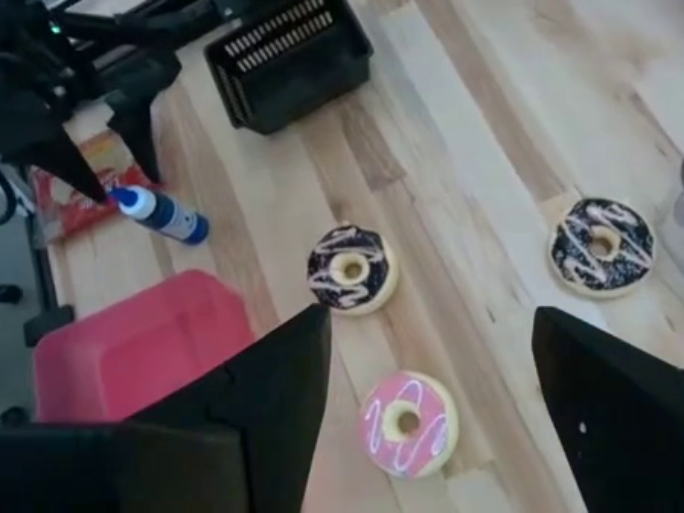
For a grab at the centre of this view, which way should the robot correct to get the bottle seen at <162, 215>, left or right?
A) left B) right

A

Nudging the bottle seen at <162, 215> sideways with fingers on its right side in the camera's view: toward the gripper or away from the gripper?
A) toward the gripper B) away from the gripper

B

